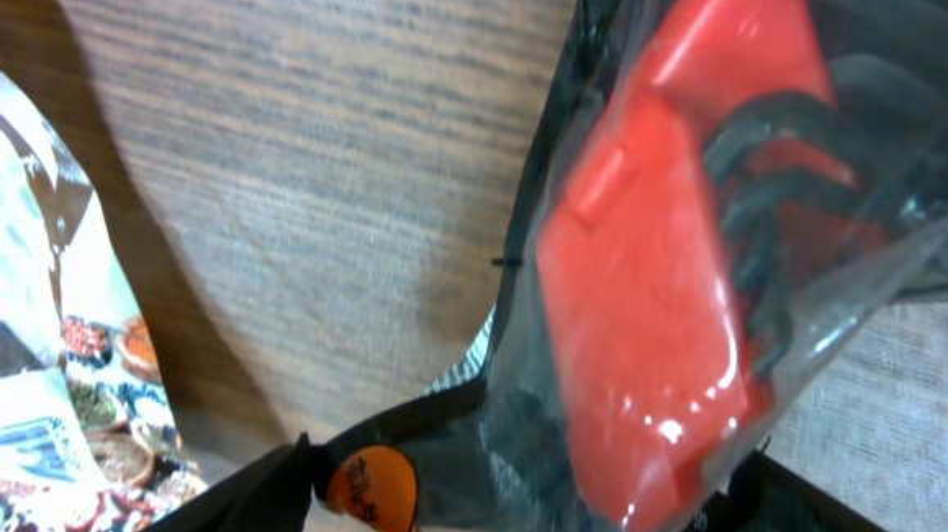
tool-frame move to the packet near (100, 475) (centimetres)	left: 10.1, then down: 2.5, then forward: 2.3
